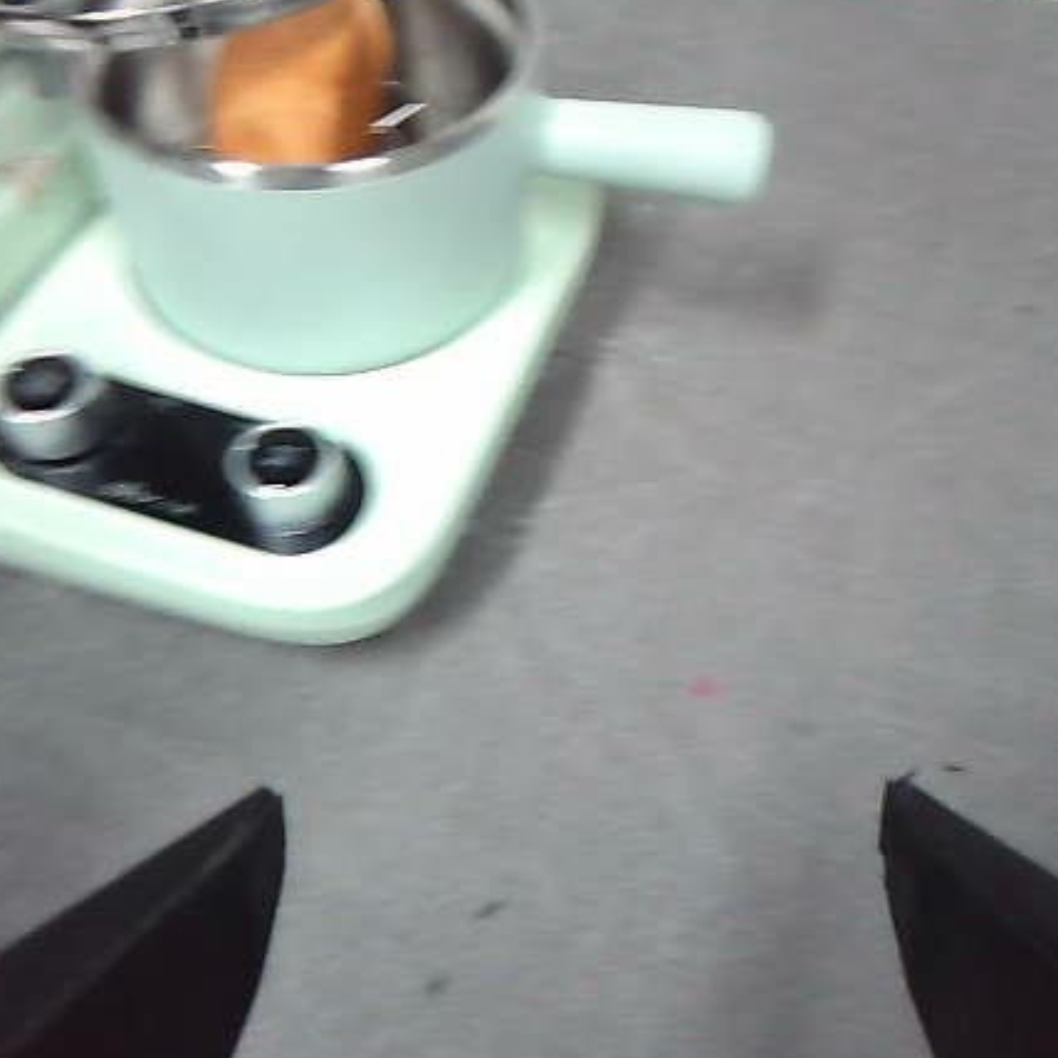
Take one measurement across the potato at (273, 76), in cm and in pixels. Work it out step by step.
True span ≈ 6.2 cm
Edges: (208, 76), (389, 76)
Apparent span = 389 − 208 = 181 px
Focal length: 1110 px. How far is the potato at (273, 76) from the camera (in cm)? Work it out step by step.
Depth = focal length × true span ÷ apparent span = 1110 × 6.2 ÷ 181 = 38.0 cm
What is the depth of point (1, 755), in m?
0.368
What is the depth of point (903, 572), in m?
0.431
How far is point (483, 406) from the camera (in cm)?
39.7
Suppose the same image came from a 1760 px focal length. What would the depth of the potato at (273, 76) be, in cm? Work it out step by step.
Depth = focal length × true span ÷ apparent span = 1760 × 6.2 ÷ 181 = 60.3 cm
